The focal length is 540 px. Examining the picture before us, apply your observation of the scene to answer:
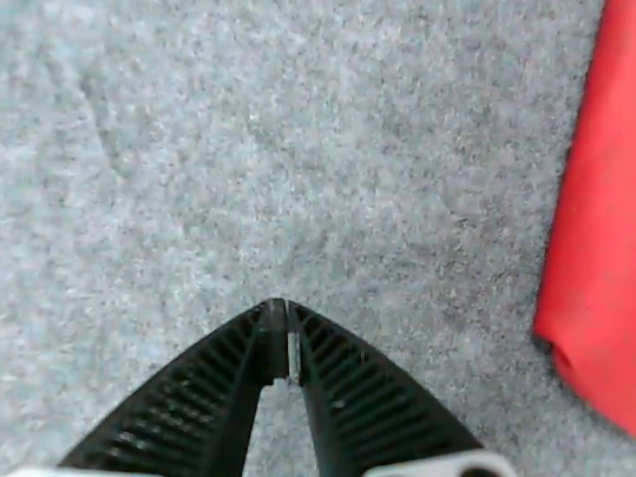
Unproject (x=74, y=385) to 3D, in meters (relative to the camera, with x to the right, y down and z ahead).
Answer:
(-0.062, 0.037, 0.136)

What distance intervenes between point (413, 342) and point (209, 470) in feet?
0.274

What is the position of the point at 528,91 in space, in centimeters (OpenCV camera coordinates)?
(6.2, -4.3, 15.9)

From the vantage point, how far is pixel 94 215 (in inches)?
5.40

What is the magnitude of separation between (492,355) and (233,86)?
10.5cm

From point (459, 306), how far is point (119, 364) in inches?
3.69

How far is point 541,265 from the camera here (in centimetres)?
16.0

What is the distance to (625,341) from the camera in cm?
15.5

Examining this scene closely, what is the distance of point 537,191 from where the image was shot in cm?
15.9

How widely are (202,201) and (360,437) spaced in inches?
3.11

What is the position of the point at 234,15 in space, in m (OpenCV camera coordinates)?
(-0.023, -0.060, 0.143)

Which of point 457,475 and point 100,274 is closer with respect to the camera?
point 457,475

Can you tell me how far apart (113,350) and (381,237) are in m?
0.077

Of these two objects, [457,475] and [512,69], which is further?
[512,69]

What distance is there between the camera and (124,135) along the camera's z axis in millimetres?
138

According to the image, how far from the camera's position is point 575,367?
154 millimetres

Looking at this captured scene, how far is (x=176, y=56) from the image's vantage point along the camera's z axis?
14.1 cm

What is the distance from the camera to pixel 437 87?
0.503 ft

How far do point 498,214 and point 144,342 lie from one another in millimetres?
105

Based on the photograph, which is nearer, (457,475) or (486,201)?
(457,475)

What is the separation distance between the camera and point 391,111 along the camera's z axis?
15.1 cm
